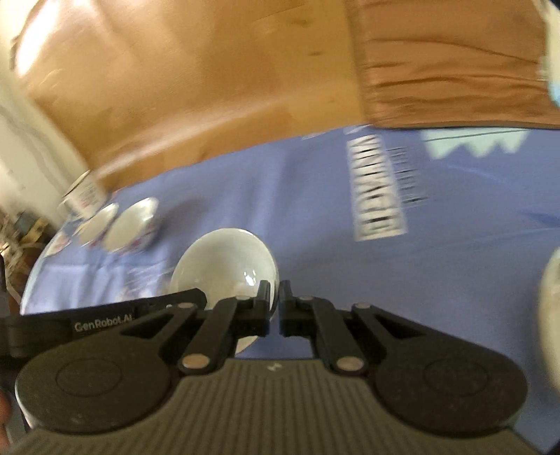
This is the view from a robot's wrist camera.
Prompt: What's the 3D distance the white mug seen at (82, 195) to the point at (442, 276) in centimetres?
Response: 65.6 centimeters

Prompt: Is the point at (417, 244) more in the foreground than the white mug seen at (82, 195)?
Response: yes

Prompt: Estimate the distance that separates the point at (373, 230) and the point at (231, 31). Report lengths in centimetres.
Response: 35.4 centimeters

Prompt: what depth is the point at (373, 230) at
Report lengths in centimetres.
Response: 22.5 centimeters

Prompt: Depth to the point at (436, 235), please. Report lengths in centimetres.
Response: 19.4 centimeters

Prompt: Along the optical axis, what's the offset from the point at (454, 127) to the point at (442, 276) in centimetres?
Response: -11.0 centimeters

